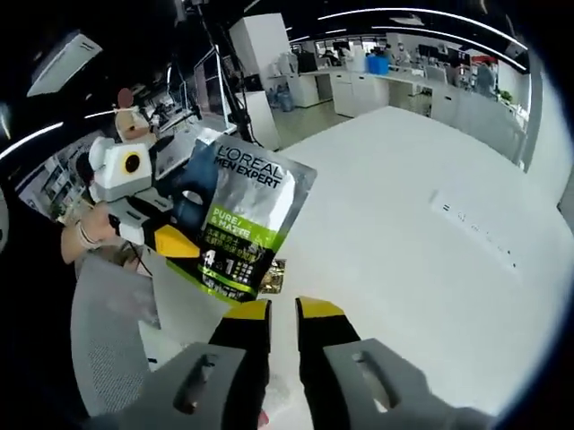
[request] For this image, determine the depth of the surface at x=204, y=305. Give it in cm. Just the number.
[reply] 27.5
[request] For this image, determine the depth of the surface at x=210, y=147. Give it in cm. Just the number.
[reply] 15.7
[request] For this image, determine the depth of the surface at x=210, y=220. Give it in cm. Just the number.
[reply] 16.4
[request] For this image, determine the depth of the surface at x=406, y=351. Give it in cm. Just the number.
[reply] 15.9
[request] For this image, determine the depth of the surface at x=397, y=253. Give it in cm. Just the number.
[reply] 26.4
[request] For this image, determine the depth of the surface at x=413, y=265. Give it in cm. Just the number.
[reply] 24.1
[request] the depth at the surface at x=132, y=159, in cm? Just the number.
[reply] 16.0
